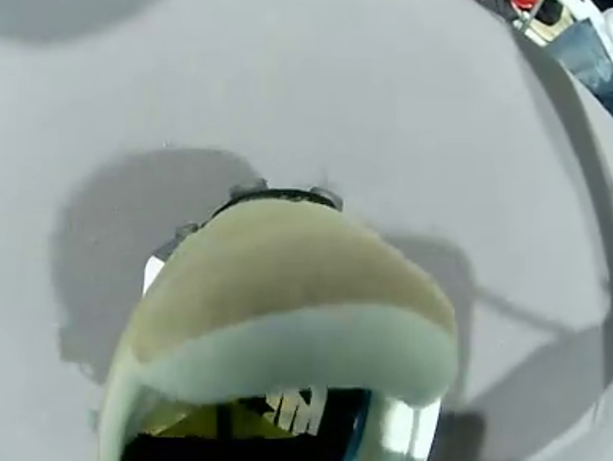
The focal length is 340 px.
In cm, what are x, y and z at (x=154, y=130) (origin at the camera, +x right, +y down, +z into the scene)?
(-6.9, -4.9, 14.2)

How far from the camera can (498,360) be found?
18.2cm

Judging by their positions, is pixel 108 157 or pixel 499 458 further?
pixel 499 458

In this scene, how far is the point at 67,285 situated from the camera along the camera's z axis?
0.122 meters

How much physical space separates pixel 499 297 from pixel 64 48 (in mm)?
298

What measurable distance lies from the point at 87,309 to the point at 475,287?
0.207 meters

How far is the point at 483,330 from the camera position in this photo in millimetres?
180

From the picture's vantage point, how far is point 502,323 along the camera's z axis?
0.609ft

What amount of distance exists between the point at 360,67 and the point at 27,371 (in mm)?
241

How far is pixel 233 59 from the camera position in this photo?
6.19 inches

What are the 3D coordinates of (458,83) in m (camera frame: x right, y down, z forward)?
(0.108, -0.104, 0.200)

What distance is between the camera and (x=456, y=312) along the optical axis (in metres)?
0.175

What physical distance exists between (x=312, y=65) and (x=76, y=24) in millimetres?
141

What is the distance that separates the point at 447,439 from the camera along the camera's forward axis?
0.167 meters

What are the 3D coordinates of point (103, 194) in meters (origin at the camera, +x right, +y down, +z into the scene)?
(-0.090, -0.020, 0.132)

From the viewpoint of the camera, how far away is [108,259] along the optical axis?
0.129 m

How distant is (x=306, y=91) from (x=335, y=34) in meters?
0.051

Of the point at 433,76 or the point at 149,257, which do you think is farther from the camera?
the point at 433,76

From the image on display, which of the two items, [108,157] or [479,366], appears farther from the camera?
[479,366]

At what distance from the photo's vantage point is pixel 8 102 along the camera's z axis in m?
0.121

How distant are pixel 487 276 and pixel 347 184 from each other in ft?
0.344
